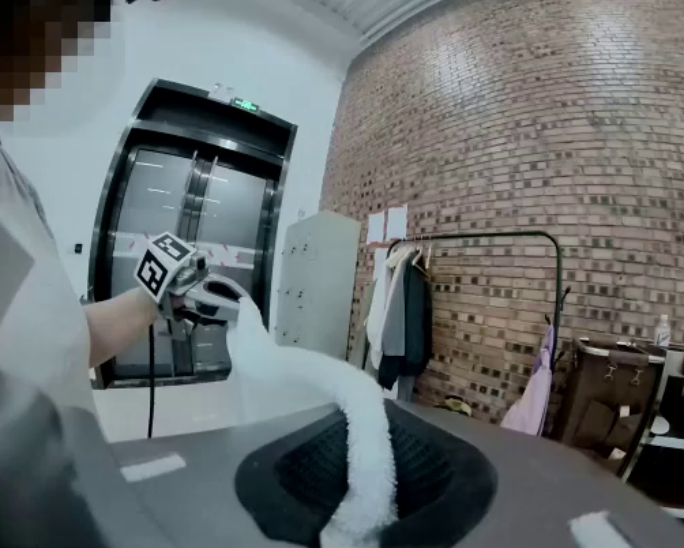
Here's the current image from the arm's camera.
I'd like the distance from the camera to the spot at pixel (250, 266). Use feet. about 8.5 ft
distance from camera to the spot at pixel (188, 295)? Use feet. about 0.9 ft
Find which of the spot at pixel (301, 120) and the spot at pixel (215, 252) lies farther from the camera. the spot at pixel (301, 120)
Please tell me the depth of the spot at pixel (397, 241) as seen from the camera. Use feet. about 4.7 ft
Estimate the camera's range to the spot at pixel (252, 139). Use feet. about 8.0 ft
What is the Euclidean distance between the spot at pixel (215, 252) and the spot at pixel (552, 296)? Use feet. about 10.1 ft
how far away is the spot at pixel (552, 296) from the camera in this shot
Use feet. about 2.5 ft
